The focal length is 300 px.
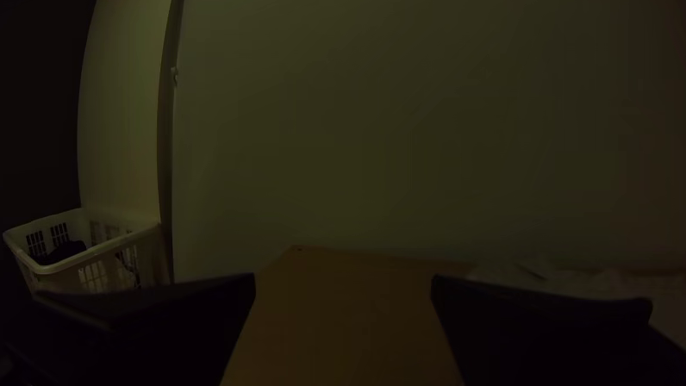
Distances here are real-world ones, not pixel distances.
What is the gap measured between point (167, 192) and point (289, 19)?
1.769 ft

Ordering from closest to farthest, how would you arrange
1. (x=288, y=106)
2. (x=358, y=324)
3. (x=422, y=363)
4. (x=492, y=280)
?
(x=422, y=363) → (x=358, y=324) → (x=492, y=280) → (x=288, y=106)

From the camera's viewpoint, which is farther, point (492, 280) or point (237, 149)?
point (237, 149)

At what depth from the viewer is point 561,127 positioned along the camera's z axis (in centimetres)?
47.9

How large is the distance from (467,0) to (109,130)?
1.055 meters

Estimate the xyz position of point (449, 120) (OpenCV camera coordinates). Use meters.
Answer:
(0.202, -0.140, 0.533)

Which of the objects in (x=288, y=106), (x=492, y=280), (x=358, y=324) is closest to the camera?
(x=358, y=324)

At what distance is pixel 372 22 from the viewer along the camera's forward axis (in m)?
0.529

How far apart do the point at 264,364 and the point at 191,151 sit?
0.575 metres

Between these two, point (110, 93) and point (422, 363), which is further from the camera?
point (110, 93)

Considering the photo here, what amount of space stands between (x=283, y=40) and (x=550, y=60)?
0.567 m

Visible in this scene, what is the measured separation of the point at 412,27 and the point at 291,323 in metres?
0.558

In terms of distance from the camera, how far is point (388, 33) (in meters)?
0.527

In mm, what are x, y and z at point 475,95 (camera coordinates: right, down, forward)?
(254, -191, 513)

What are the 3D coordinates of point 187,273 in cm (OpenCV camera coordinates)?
(-43.4, 22.1, 72.8)

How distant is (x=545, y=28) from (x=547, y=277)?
50.5 centimetres

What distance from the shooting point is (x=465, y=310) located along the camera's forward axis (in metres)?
0.080

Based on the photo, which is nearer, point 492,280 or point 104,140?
point 492,280

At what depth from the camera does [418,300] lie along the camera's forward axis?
0.376m

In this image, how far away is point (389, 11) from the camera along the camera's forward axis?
1.699ft

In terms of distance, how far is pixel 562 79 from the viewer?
1.509 ft

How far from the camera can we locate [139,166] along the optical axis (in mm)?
715

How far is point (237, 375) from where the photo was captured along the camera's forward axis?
22.8 cm
